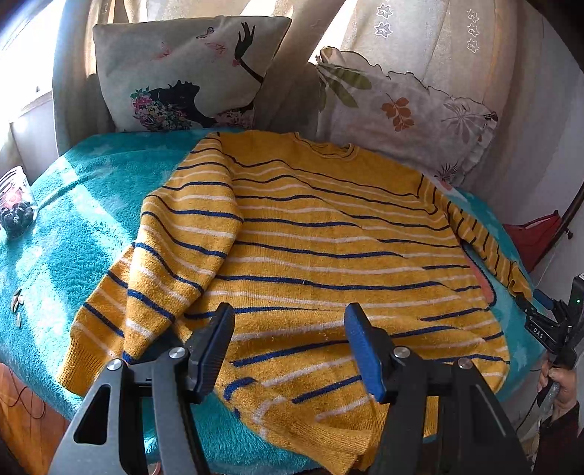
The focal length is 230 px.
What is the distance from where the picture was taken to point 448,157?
454 millimetres

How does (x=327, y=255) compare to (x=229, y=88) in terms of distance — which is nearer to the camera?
(x=327, y=255)

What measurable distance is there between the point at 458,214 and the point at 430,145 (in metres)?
0.190

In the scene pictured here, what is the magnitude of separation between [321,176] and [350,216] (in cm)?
9.3

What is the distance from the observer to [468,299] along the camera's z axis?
22.9 centimetres

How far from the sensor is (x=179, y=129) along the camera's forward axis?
396mm

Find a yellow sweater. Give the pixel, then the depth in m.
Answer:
(320, 235), 0.258 m

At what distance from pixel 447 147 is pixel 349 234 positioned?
417 millimetres

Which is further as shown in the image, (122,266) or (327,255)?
(327,255)

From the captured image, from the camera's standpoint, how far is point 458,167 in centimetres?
49.1

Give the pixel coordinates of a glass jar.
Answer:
(14, 205)

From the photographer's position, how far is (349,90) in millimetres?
373

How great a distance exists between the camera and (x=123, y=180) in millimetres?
272

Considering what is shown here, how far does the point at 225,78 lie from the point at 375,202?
0.330 meters

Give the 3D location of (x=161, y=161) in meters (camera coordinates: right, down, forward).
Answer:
(-0.210, -0.124, 0.312)

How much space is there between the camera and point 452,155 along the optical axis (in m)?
0.449

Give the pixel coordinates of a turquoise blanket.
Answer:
(76, 227)

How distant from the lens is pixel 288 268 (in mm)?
215

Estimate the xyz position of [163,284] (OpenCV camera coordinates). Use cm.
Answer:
(-9.7, 3.4, 15.0)

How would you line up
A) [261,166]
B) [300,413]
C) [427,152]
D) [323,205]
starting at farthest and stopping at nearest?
1. [427,152]
2. [261,166]
3. [323,205]
4. [300,413]
